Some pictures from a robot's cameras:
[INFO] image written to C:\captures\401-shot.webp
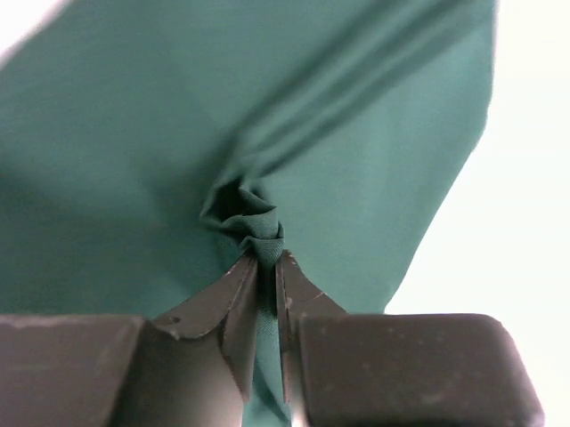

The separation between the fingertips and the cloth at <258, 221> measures 2.0 centimetres.
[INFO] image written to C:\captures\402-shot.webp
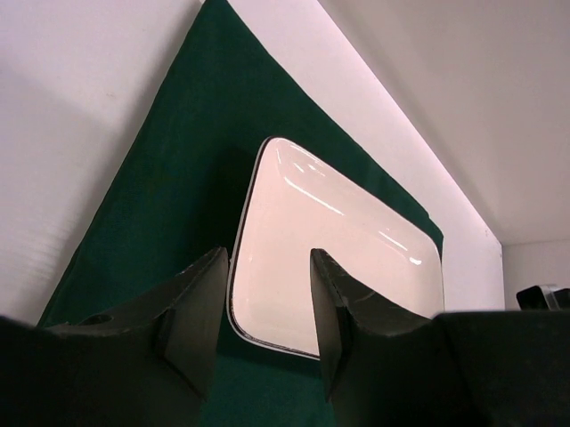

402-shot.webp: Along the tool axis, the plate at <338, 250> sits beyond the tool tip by 10.8 centimetres.
